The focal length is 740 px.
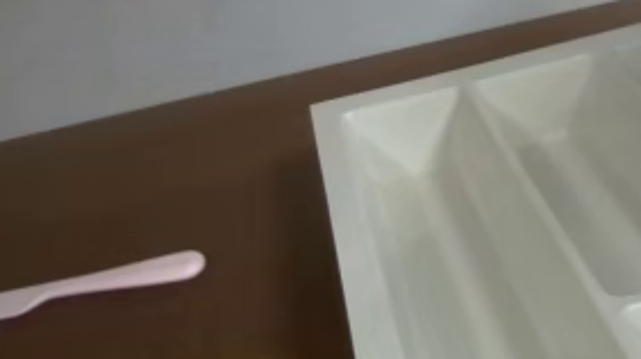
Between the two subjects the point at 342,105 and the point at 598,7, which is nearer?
the point at 342,105

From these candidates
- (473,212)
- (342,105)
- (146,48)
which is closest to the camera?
(473,212)

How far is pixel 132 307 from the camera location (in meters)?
0.403

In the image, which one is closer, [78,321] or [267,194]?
[78,321]

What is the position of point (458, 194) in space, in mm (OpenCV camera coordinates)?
(79, 9, 422)

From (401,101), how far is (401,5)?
0.623 ft

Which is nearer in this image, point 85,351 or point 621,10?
point 85,351

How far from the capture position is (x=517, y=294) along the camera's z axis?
34.3 cm

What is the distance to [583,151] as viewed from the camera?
1.399 feet

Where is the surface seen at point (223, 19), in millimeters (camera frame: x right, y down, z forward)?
(-75, -126, 593)

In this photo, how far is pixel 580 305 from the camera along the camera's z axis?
0.276 m

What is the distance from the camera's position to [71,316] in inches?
16.18

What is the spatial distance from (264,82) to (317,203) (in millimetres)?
198

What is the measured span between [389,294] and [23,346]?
0.216m

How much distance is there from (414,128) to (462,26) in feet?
0.665

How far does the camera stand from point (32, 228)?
0.502 m

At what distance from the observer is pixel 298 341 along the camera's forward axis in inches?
13.78

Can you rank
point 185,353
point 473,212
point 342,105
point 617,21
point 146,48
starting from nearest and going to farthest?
point 185,353, point 473,212, point 342,105, point 617,21, point 146,48

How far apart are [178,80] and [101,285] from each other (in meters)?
0.237

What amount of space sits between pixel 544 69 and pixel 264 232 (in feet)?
0.618

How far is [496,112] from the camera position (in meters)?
0.436

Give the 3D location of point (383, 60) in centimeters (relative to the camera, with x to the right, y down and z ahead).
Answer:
(5.1, -9.6, 59.9)

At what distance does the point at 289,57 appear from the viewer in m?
0.611
